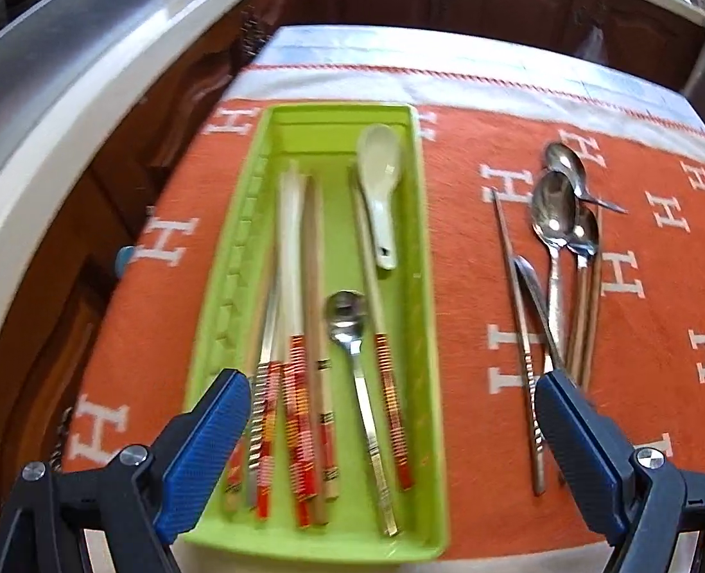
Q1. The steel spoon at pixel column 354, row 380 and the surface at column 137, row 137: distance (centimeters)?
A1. About 32.0 cm, straight-line.

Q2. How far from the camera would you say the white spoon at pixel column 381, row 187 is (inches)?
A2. 11.0 in.

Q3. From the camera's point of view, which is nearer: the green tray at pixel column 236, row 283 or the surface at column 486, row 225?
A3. It looks like the green tray at pixel column 236, row 283 is nearer.

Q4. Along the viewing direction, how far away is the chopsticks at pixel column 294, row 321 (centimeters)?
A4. The chopsticks at pixel column 294, row 321 sits about 23.3 cm away.

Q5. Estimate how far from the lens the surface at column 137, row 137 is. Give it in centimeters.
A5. 33.6 cm.

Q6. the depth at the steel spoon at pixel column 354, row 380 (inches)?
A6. I'd say 8.5 in.

